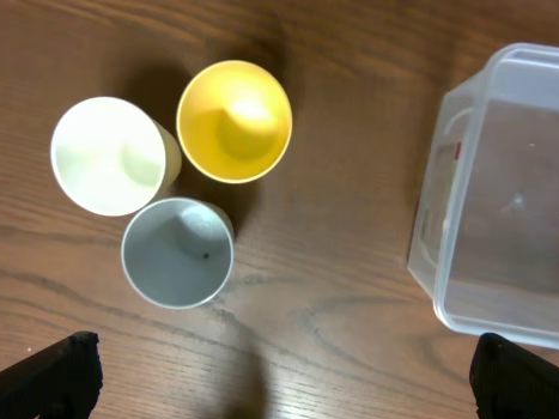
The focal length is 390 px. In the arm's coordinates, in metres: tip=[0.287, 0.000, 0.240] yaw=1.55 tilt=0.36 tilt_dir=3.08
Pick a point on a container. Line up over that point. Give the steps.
Container: pixel (534, 259)
Where the gripper would land: (275, 226)
Offset right in the picture ≈ 0.233 m
Offset up in the picture ≈ -0.026 m
Picture right, in the arm's axes = (cos(yaw), sin(yaw)) = (cos(1.55), sin(1.55)) = (0.021, 1.000)
Picture up, in the arm's axes = (-sin(yaw), cos(yaw)) = (-1.000, 0.021)
Move = offset right * picture right + offset up * picture up = 0.233 * (0.021, 1.000) + (-0.026) * (-1.000, 0.021) = (0.031, 0.232) m
Goal = tip + move = (0.287, 0.000) + (0.031, 0.232) = (0.318, 0.232) m
Distance to move = sqrt(0.031^2 + 0.232^2) = 0.234 m
Lined up before the move (within 0.02 m)? 0.234 >= 0.02, so no
